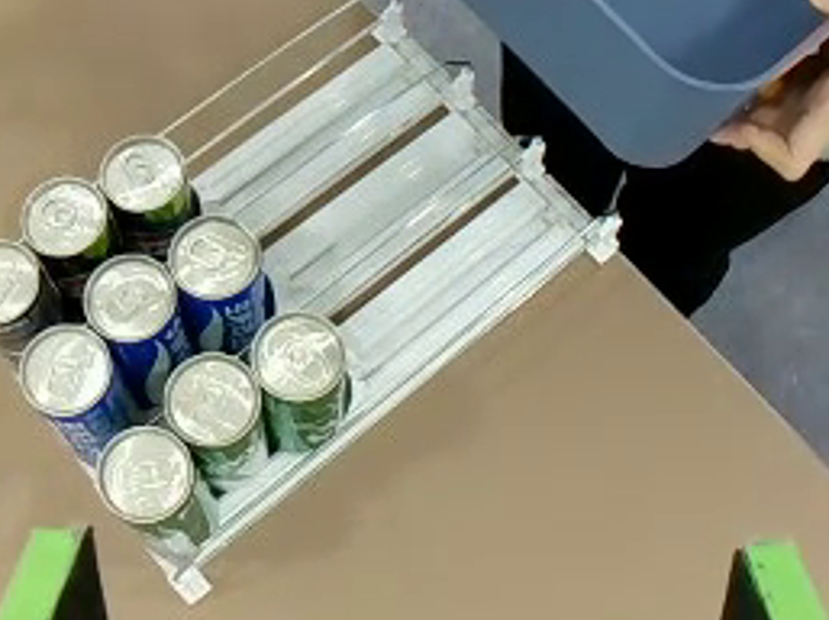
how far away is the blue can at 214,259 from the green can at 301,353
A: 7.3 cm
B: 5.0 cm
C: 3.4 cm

A

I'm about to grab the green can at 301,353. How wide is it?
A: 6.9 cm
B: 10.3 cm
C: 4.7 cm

C

